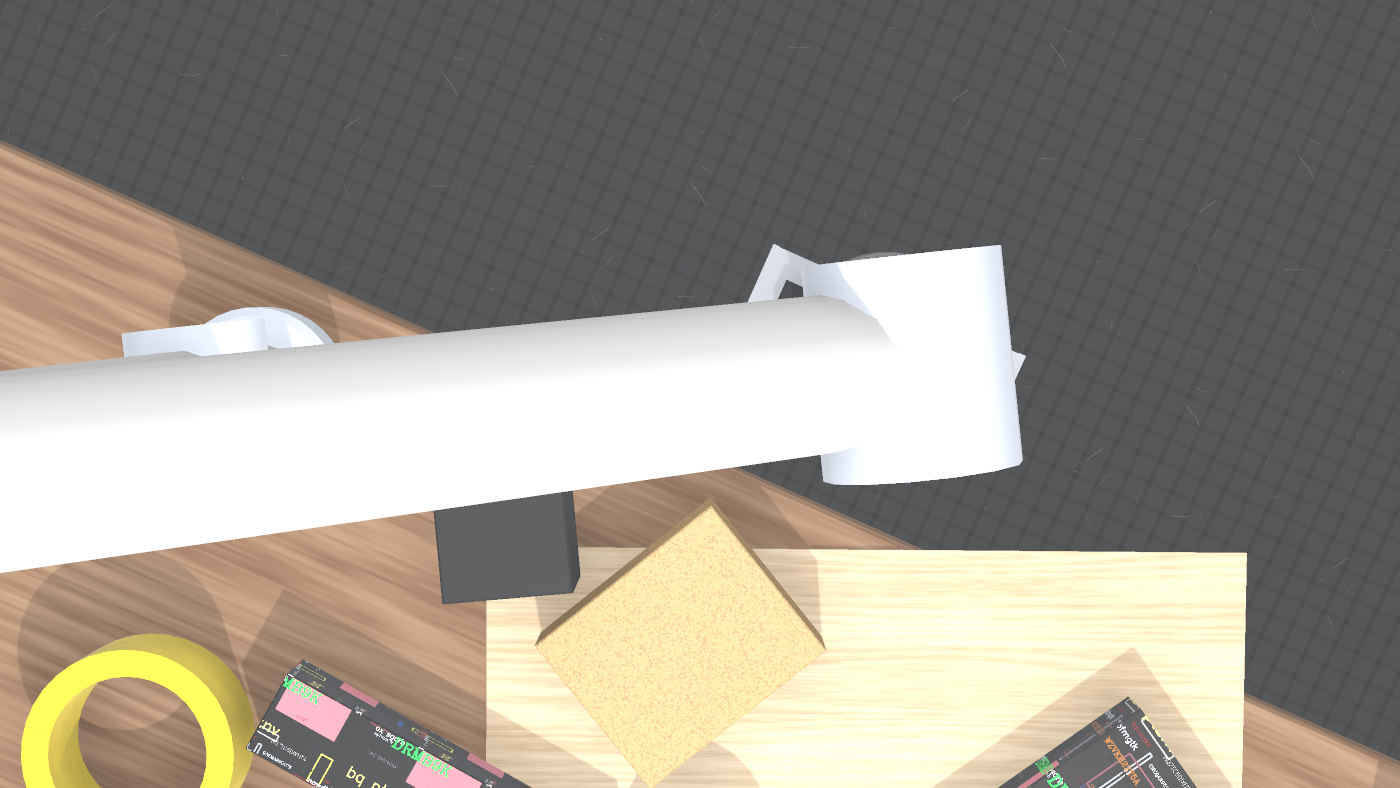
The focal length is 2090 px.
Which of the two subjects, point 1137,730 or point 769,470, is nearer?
point 1137,730

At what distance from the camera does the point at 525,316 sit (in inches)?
74.74

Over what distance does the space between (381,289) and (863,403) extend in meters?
1.34

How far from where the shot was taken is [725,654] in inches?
39.44

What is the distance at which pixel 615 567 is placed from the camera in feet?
3.42

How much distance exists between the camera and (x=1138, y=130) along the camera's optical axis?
1.89 meters

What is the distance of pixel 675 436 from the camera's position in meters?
0.58

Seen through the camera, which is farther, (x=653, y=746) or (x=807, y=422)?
(x=653, y=746)

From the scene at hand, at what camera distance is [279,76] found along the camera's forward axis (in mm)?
1888

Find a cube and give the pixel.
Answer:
[508,549]

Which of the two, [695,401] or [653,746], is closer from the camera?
[695,401]

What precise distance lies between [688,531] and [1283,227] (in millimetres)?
1063

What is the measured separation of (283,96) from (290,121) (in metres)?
0.02

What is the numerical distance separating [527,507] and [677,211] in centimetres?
94.2

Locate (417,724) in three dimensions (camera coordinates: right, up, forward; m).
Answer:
(-0.141, -0.165, 1.044)

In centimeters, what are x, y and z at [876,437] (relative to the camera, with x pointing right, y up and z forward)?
(5.2, -1.3, 61.5)

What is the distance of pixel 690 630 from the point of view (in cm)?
100.1

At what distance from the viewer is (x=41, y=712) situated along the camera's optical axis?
100.0 cm
